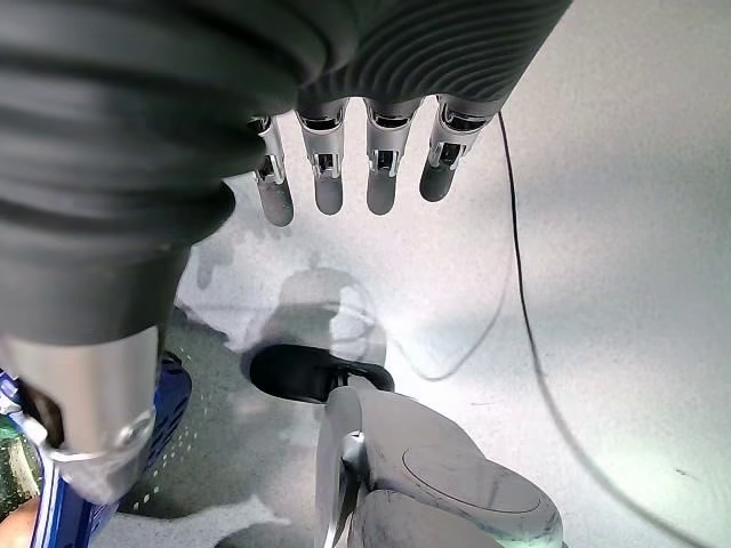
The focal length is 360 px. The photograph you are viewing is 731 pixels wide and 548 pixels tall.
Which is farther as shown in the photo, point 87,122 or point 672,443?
point 672,443

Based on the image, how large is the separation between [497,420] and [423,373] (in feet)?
0.442

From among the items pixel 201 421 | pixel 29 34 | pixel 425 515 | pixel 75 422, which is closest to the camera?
pixel 29 34

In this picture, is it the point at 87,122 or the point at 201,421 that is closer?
the point at 87,122

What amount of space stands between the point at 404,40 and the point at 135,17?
5.1cm

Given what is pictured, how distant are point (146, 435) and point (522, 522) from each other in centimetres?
12.7

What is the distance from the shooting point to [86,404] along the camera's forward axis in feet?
0.205

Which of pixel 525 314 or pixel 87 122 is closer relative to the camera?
pixel 87 122

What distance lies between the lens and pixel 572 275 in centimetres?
56.8

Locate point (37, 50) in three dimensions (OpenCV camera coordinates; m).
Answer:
(-0.029, -0.022, 0.033)

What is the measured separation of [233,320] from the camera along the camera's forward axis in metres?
0.520

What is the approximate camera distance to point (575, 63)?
584mm

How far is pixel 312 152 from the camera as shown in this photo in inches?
5.62

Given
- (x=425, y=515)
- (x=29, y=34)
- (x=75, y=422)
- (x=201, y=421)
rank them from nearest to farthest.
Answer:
(x=29, y=34)
(x=75, y=422)
(x=425, y=515)
(x=201, y=421)

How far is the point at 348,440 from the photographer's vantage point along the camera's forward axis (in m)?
0.175

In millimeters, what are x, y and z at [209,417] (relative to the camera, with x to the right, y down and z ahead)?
(-194, 179, 507)

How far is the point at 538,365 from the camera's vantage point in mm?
558

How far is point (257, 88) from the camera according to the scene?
0.048m

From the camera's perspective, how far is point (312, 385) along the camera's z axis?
0.472 m

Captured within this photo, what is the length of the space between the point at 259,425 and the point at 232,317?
0.158m

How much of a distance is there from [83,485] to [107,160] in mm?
73

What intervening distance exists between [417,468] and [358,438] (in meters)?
0.033

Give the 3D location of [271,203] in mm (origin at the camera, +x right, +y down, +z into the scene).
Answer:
(-37, -42, 176)
